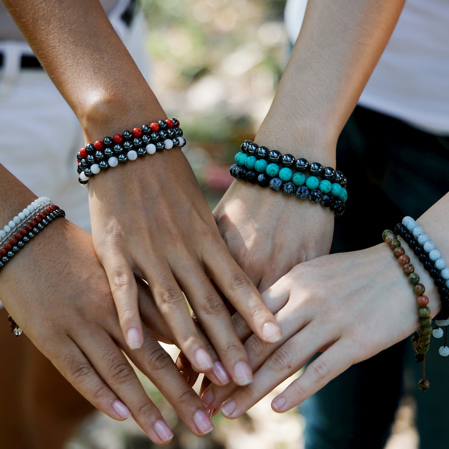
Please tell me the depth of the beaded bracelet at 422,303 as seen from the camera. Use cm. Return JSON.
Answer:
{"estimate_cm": 43.3}
